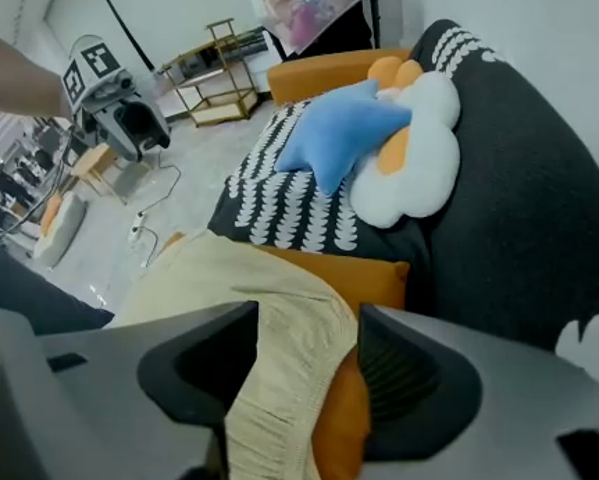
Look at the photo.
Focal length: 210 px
lens-to-gathered waistband at (271,310) distance:
257 mm
measured depth of the surface at (221,284):
293 mm
distance camera to the surface at (121,192):
1642 mm
the surface at (277,156) distance from lens:
603 mm
the surface at (156,206) depth (from camera):
1346 mm
